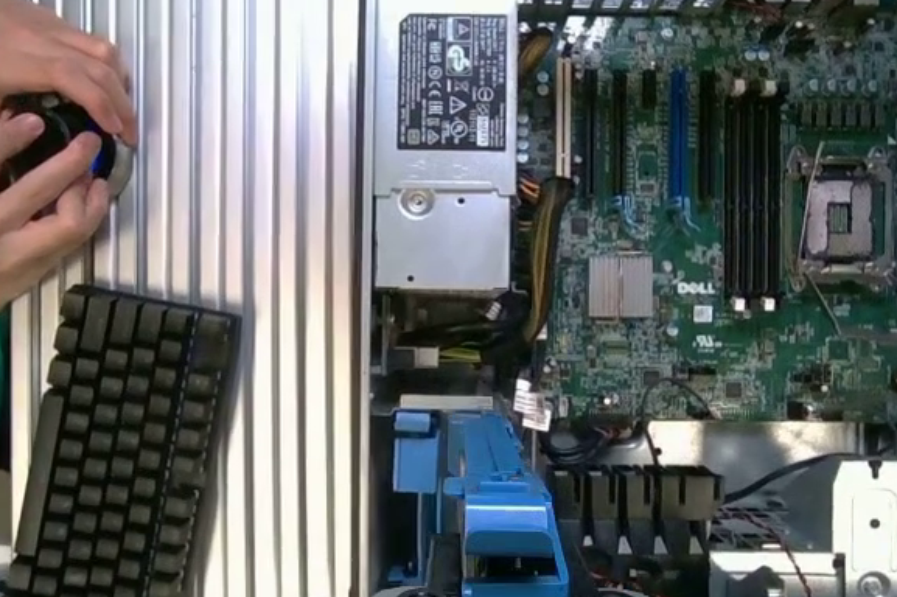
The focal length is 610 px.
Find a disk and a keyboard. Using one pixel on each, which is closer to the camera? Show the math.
Disk: pixel (512, 590), depth ≈ 10.4 cm
Keyboard: pixel (106, 481), depth ≈ 42.0 cm
Comparison: 10.4 < 42.0
Answer: disk
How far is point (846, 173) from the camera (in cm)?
41.7
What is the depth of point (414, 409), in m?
0.289
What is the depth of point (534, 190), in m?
0.391
